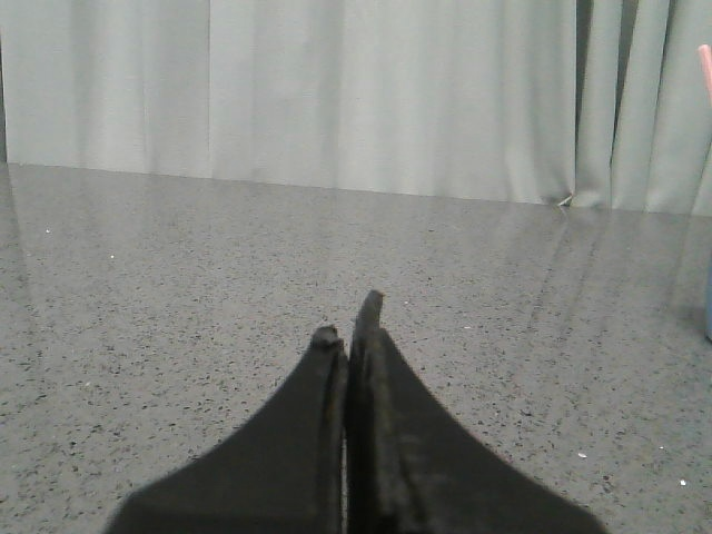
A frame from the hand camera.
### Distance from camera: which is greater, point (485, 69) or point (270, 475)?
point (485, 69)

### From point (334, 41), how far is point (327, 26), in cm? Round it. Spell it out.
two centimetres

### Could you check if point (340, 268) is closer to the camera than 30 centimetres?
no

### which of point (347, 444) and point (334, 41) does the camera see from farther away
point (334, 41)

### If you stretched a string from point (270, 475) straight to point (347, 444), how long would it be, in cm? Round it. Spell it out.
four centimetres

